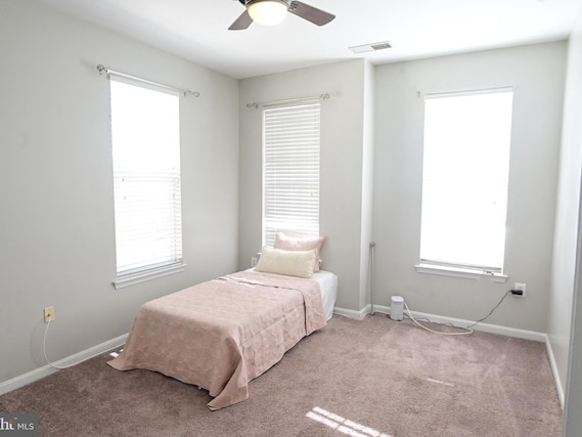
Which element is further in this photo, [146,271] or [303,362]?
[146,271]

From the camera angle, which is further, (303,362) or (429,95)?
(429,95)

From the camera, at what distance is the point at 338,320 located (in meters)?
3.89

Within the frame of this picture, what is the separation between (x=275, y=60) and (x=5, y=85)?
230cm

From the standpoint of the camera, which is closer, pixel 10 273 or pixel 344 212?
pixel 10 273

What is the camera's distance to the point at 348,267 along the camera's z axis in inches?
157

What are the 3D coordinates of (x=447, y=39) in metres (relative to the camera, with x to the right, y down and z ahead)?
(1.34, -1.53, 3.22)

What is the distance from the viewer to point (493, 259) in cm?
357

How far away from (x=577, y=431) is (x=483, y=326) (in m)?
3.53

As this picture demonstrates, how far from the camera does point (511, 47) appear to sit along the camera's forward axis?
3.35 meters

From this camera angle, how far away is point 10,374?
2.58 metres

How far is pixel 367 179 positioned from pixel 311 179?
24.3 inches

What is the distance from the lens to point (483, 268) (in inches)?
142

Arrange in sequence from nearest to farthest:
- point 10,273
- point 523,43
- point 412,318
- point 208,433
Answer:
point 208,433 < point 10,273 < point 523,43 < point 412,318

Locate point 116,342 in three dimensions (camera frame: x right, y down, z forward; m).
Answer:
(-1.50, 1.06, 3.27)

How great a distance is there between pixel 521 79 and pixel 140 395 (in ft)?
13.0

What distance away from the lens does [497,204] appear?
3509 millimetres

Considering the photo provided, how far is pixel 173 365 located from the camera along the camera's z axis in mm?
2684

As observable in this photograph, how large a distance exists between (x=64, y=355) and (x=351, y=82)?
3.48 metres

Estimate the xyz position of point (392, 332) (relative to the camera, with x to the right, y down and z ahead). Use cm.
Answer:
(97, 109, 361)

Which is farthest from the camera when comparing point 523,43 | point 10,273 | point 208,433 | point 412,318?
point 412,318

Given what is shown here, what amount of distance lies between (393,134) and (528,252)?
168 cm

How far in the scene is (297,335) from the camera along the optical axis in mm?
3220
